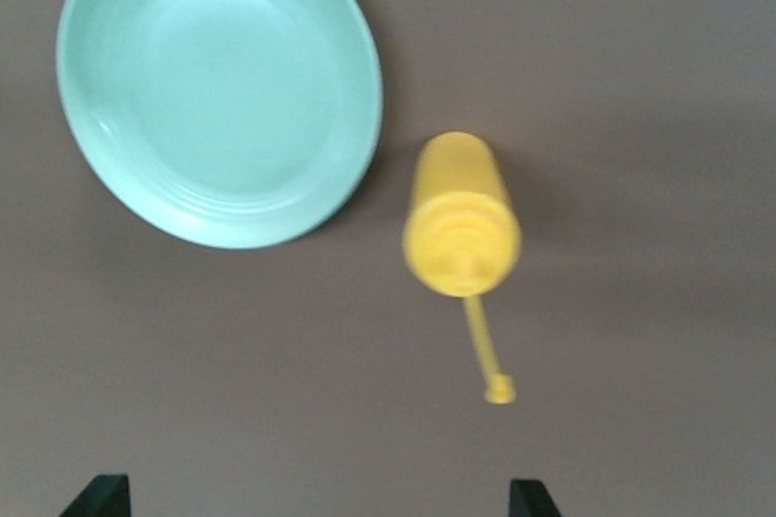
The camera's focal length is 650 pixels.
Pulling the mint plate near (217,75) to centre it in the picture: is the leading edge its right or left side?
Right.
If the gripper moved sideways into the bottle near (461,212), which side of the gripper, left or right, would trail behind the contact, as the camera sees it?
Left.
